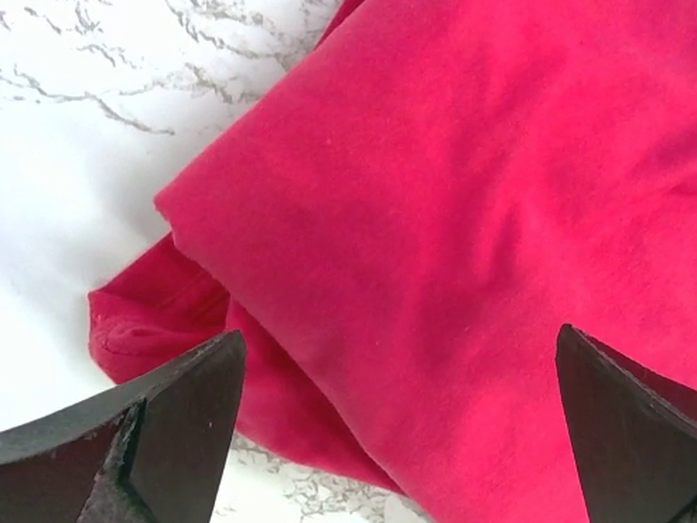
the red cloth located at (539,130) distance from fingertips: 7.8cm.
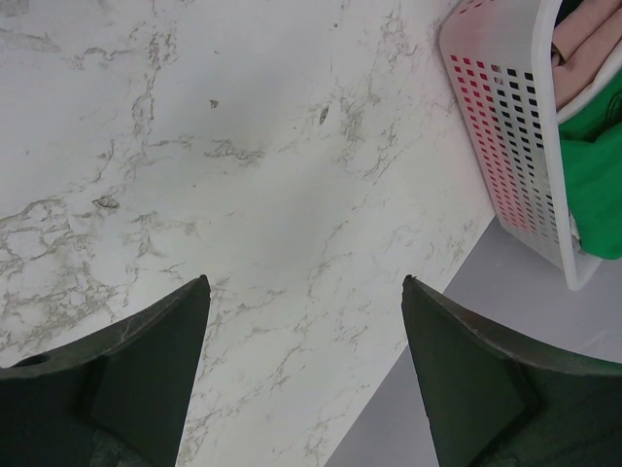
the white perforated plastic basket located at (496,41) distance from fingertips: 21.1cm.
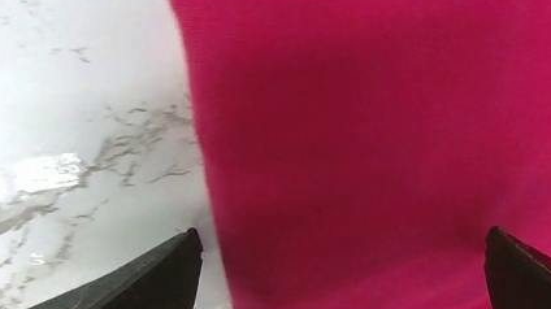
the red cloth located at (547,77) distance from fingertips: 7.5cm.
